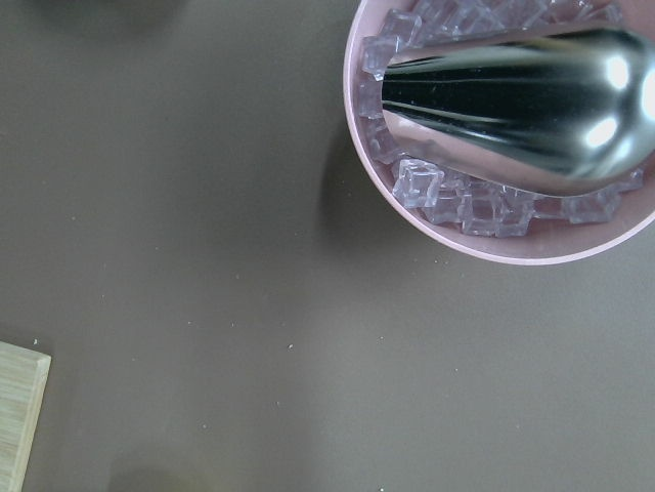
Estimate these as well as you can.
Operator: The point at 270,139 to the point at 68,59, how far?
Options: 88 millimeters | 166 millimeters
Robot: 166 millimeters
Operator: Distance of the point at 400,264 from the lens?
Options: 354 millimeters | 169 millimeters | 81 millimeters | 741 millimeters
Robot: 354 millimeters
Operator: Roughly how much farther back than the point at 517,228 is the point at 68,59?
Options: 364 millimeters | 106 millimeters | 196 millimeters | 57 millimeters
Robot: 57 millimeters
Operator: The point at 222,338 closer than the point at 454,229?
Options: Yes | No
Robot: No
Operator: The point at 270,139 is how far from the camera?
Options: 356 millimeters | 185 millimeters
Robot: 356 millimeters
Operator: How far is the point at 600,404 to the point at 400,264?
Options: 181 millimeters | 369 millimeters
Robot: 181 millimeters
Operator: does the camera sit more than 200 millimeters from the point at 600,404
Options: No | Yes
Robot: Yes
Operator: Based on this photo, what's the distance between the point at 222,338 and the point at 454,229?
Options: 188 millimeters | 93 millimeters
Robot: 188 millimeters
